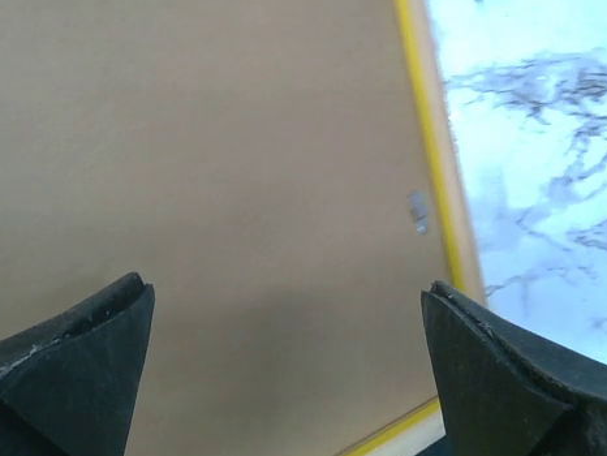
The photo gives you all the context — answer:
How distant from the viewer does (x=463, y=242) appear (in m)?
0.287

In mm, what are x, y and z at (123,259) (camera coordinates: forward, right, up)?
(198, -70, -12)

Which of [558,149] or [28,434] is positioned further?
[558,149]

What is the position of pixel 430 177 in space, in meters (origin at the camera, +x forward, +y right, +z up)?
(0.291, 0.072, 0.029)

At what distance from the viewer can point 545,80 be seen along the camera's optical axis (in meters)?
0.295

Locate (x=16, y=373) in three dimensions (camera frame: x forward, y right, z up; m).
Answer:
(0.084, -0.048, -0.024)

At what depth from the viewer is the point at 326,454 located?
0.248m

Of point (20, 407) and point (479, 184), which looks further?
point (479, 184)

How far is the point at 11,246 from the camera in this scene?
177 mm

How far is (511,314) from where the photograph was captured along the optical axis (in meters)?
0.303

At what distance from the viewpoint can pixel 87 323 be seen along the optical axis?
0.112 metres

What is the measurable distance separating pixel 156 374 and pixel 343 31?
191 mm

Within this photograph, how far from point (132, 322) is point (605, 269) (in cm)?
28.3

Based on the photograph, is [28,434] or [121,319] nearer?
[28,434]

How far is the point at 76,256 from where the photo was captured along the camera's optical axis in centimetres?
18.8

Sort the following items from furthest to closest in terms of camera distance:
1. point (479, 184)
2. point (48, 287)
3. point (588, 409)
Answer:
point (479, 184), point (48, 287), point (588, 409)

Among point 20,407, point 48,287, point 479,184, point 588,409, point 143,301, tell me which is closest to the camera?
point 588,409

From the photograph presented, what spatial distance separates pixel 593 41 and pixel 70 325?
0.316m

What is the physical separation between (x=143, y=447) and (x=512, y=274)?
221 millimetres

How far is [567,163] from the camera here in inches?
11.78

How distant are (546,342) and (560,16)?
26.3 cm

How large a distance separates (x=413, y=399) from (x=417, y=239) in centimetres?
8.9

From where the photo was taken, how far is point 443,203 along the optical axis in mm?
291
